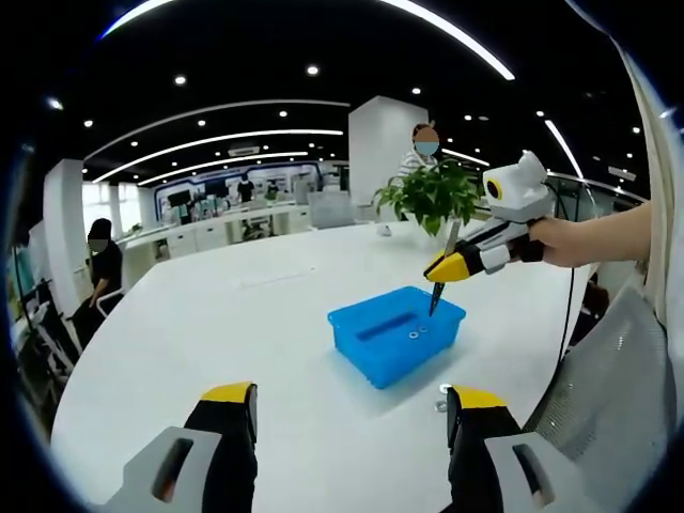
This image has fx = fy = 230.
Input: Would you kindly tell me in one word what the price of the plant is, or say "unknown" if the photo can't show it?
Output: Unknown
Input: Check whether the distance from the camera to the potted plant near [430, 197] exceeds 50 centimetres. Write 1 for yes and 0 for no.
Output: 1
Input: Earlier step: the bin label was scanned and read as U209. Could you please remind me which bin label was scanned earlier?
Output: The bin label scanned earlier was U209.
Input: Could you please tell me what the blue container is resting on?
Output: The blue container is resting on the white table.
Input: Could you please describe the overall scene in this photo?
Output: This is a wide fisheye view of a bright office with a large white table in the foreground and long curved lights on a dark ceiling. A hand holds a white, black and yellow gripper over the table, and a leafy plant stands nearby. A couple of people and some workstations can be seen in the background.
